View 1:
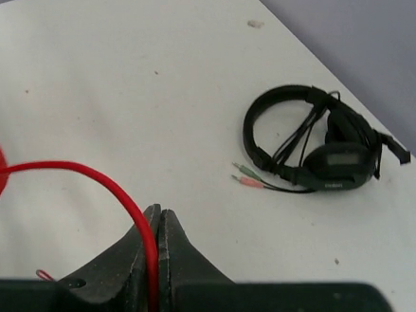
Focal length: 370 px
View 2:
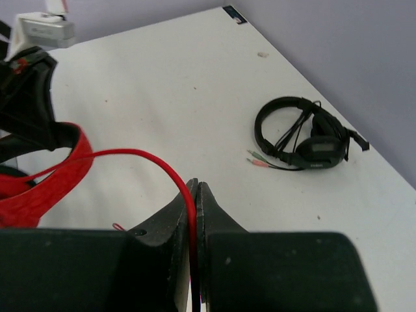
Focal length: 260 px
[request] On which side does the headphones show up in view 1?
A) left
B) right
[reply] B
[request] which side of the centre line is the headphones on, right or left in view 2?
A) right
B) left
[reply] A
